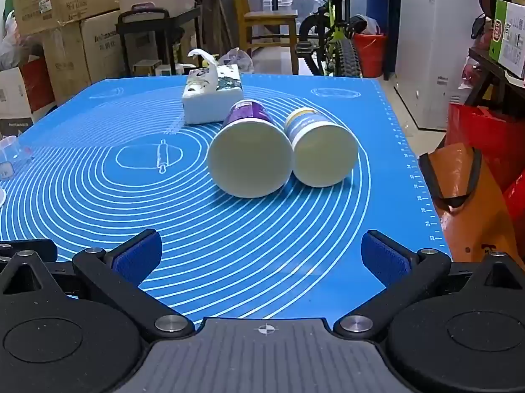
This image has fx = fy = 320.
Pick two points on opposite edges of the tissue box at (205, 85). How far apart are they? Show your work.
Real size: about 8.5 cm
Edge pixels: (184, 87), (241, 82)
Size in pixels = sqrt((241 - 184)^2 + (87 - 82)^2) = 57 px
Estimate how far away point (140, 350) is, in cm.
4.7
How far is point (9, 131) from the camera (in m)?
0.983
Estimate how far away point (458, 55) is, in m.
1.102
